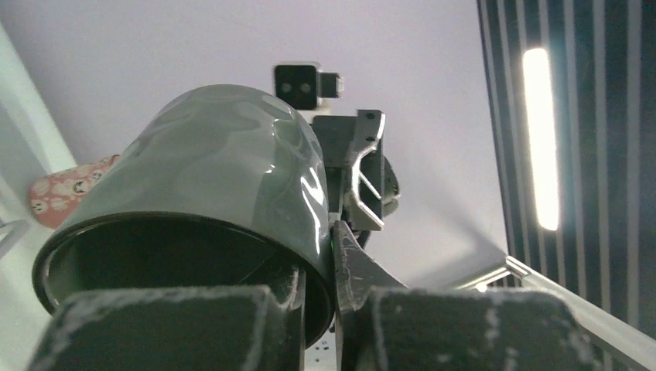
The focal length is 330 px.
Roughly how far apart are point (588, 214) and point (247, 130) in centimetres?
226.4

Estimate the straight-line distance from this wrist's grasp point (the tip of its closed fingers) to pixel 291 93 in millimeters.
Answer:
190

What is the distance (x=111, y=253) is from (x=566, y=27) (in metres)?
2.043

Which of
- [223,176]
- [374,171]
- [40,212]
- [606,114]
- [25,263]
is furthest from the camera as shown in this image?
[606,114]

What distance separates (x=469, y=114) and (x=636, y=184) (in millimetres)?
1379

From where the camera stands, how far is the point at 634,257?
172.1 cm

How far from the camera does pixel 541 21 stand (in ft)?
5.346

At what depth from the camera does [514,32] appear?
1.799m

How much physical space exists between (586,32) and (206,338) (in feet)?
6.846

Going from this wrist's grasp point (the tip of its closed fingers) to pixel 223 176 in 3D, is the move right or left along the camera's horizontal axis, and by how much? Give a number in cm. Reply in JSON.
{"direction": "left", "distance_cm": 2.9}

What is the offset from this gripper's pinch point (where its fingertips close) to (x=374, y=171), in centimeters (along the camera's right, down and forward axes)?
(3.6, -2.9, 11.0)

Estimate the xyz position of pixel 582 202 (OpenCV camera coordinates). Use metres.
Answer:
(1.401, 0.090, 1.828)

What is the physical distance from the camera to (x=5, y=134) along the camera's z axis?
46.5cm

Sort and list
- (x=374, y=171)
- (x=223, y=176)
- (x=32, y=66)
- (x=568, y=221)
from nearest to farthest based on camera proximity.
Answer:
(x=223, y=176) < (x=374, y=171) < (x=32, y=66) < (x=568, y=221)

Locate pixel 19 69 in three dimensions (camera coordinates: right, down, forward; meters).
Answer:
(-0.514, -0.195, 0.547)

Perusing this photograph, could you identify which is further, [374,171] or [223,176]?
[374,171]

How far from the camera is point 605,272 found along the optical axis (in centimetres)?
186.5

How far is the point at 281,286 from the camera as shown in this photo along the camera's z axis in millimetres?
75

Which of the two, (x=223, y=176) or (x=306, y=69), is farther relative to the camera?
(x=306, y=69)

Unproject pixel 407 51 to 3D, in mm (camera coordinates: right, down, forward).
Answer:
(180, -314, 769)

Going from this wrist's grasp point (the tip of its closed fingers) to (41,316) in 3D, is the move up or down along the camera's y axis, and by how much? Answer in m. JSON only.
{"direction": "down", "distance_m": 0.147}

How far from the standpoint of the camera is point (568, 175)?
180.4 centimetres

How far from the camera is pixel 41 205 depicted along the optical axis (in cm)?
46.2

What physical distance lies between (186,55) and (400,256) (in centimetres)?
70.2

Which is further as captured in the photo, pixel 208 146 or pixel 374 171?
pixel 374 171

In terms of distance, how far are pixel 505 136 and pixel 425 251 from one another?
151.1cm

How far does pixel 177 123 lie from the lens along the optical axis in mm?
114
